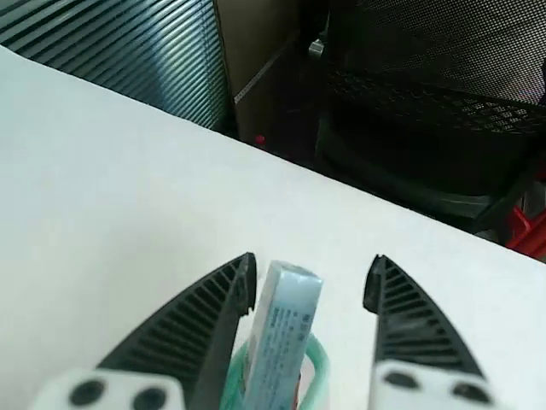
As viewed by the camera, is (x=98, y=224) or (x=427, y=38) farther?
(x=427, y=38)

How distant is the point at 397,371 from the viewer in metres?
0.080

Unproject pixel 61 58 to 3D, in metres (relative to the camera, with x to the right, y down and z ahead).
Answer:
(-0.401, -0.267, 0.702)

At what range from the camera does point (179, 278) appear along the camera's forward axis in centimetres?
36.7

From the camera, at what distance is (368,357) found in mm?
338

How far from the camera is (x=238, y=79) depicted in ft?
3.857

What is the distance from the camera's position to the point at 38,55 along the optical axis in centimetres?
66.1

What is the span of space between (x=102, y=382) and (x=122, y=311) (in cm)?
29.8

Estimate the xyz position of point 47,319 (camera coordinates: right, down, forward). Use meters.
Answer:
(-0.206, 0.100, 0.339)

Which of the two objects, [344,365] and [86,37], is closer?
[344,365]

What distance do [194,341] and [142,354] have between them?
1.2cm

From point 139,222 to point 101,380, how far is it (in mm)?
343

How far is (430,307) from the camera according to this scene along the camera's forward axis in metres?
0.104

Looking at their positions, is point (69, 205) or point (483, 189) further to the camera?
point (483, 189)

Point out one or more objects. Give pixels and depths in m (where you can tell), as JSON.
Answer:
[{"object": "pale blue flat stationery case", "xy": [286, 334]}, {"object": "slatted panel", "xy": [129, 51], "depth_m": 0.837}]

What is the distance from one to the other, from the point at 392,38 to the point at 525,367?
454 millimetres

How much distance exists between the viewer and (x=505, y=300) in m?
0.378

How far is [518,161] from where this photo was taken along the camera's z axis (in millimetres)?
652
